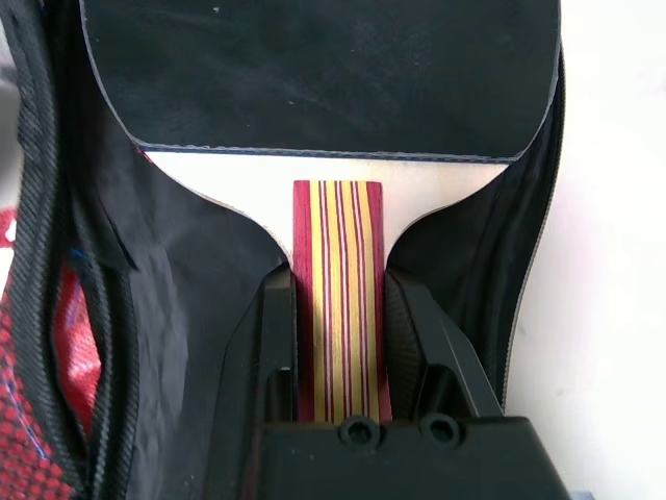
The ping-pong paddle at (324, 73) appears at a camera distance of 117 mm.
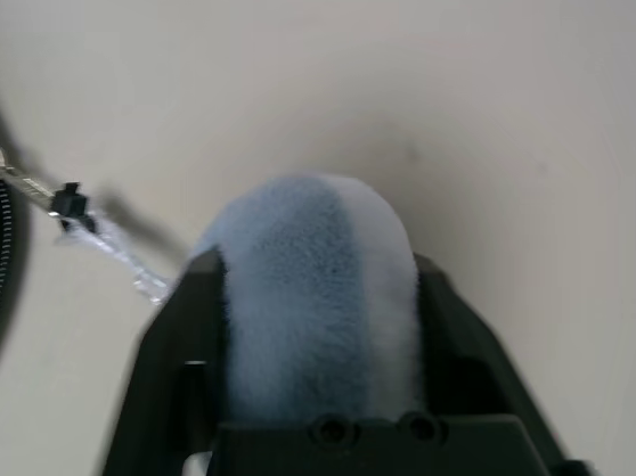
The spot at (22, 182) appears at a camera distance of 145 mm.
